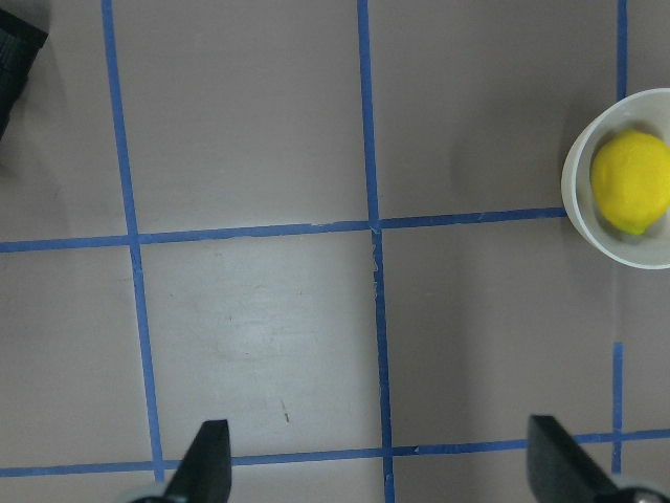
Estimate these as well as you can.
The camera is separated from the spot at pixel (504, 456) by 509 mm.
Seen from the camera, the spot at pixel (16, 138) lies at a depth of 471 mm.
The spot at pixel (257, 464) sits 511 mm from the camera.
